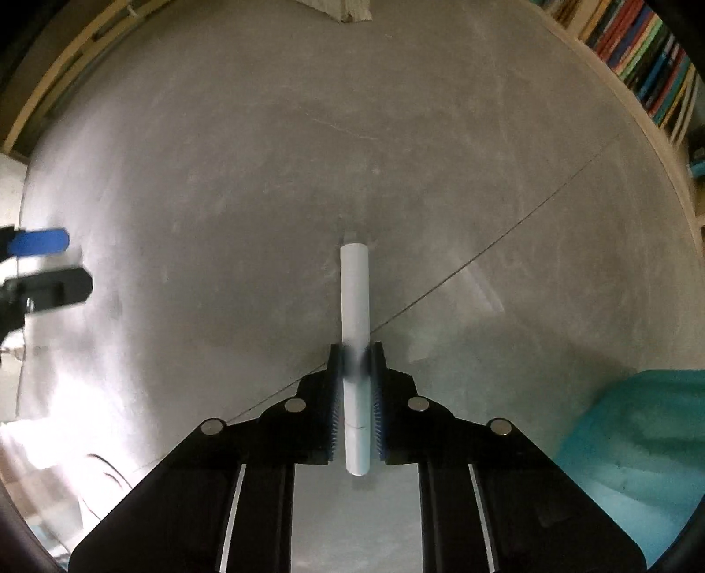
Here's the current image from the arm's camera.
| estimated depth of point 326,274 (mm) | 117 |
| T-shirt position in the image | Not found. |
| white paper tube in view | True. |
